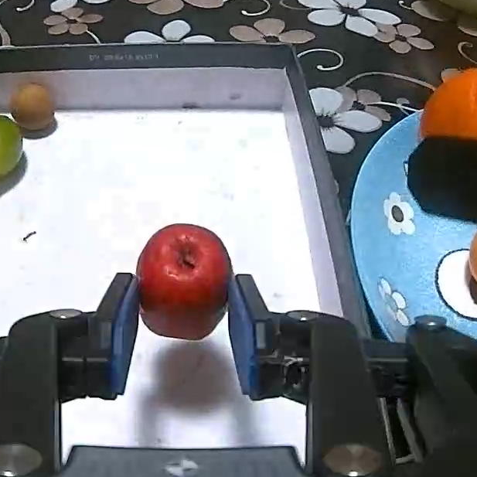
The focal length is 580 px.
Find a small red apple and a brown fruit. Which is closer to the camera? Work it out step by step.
Small red apple: at (184, 291), depth ≈ 14.8 cm
Brown fruit: at (33, 106), depth ≈ 30.2 cm
Comparison: 14.8 < 30.2
Closer: small red apple
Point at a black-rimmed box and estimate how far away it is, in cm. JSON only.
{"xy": [109, 210], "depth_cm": 27.2}
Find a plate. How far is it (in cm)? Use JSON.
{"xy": [410, 241], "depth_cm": 25.0}
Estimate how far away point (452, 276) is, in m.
0.237
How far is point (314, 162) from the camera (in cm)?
25.3
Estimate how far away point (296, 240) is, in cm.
26.0
